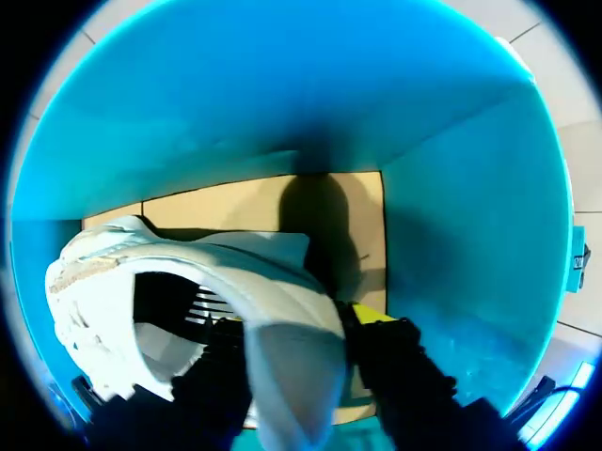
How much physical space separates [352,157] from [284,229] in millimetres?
69

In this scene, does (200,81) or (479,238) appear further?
(479,238)

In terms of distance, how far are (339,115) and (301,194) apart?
0.083 meters

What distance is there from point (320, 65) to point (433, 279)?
0.364ft

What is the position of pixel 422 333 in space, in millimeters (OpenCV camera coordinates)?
(70, 65, 101)

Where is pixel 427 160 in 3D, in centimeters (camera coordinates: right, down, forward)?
(6.0, -3.8, 8.8)

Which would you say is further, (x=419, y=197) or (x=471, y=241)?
(x=419, y=197)

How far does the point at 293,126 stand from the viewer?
0.069m

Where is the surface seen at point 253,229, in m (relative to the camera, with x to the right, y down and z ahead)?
(-0.044, -0.001, 0.140)

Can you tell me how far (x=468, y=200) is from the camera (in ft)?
0.211

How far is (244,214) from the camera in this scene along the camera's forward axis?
0.139 meters

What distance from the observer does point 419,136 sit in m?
0.080

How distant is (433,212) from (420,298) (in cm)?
5.4

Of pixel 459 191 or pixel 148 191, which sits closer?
pixel 459 191

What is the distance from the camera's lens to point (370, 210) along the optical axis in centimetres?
14.9

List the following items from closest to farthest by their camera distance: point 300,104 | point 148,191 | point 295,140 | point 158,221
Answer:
point 300,104 < point 295,140 < point 148,191 < point 158,221

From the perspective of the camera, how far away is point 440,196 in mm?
83

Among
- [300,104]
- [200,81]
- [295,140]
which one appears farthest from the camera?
[295,140]

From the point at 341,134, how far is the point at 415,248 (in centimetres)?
8.0

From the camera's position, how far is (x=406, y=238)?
0.399 feet

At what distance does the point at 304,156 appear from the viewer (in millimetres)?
104

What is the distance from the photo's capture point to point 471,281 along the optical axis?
6.5cm

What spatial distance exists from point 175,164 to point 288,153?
0.201 ft
